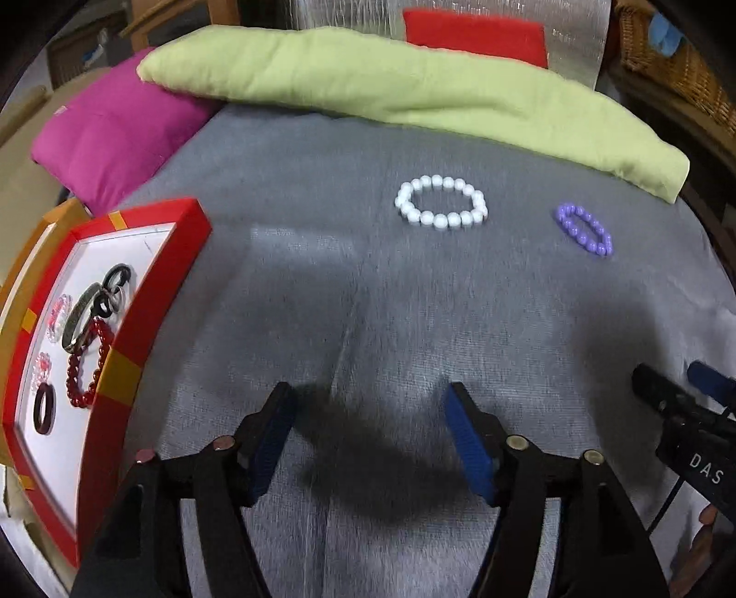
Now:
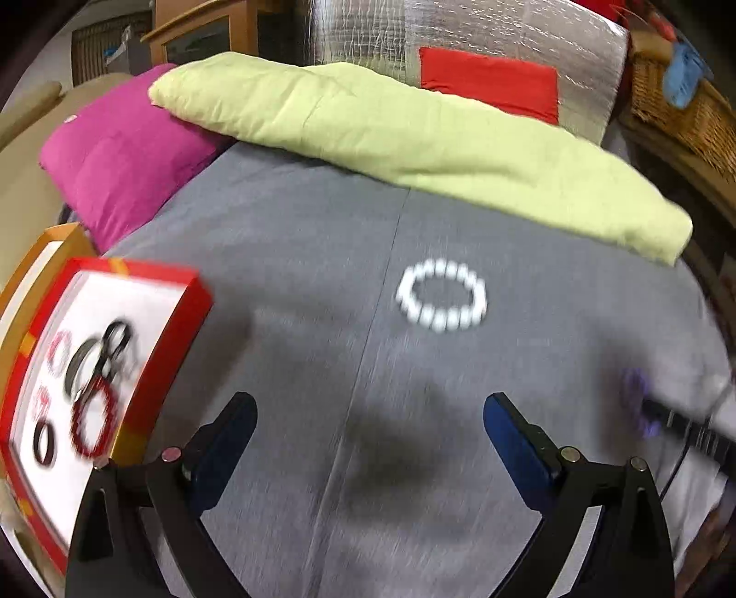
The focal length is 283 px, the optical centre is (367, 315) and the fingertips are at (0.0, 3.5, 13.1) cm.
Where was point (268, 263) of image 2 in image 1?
[265, 194]
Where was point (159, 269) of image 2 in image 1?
[156, 209]
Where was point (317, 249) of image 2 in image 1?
[313, 179]
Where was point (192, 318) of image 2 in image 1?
[190, 243]
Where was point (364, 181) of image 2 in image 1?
[356, 123]
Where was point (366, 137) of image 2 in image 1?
[355, 79]
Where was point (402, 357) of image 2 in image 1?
[405, 256]
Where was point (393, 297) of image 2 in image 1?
[392, 205]
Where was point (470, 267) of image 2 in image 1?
[467, 181]
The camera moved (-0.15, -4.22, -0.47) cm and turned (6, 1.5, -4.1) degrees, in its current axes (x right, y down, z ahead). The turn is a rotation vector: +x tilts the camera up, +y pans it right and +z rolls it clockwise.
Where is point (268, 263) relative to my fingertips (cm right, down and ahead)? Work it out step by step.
In image 1: (265, 194)
Lens distortion: too large to triangulate
Estimated depth ~ 22.1 cm
Right of the camera ~ -8.2 cm
Down from the camera ~ -4.3 cm
From the fingertips = (right, down, depth) - fingertips = (-8.2, -4.3, 22.1) - (0.0, 3.5, 13.1) = (-8.2, -7.8, 9.0) cm
Would closing now pinch that exact spot? no
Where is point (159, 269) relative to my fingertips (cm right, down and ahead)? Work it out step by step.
In image 1: (156, 209)
Lens distortion: too large to triangulate
Estimated depth ~ 17.3 cm
Right of the camera ~ -16.1 cm
Down from the camera ~ -3.6 cm
From the fingertips = (right, down, depth) - fingertips = (-16.1, -3.6, 17.3) - (0.0, 3.5, 13.1) = (-16.1, -7.1, 4.2) cm
Would closing now pinch that exact spot? no
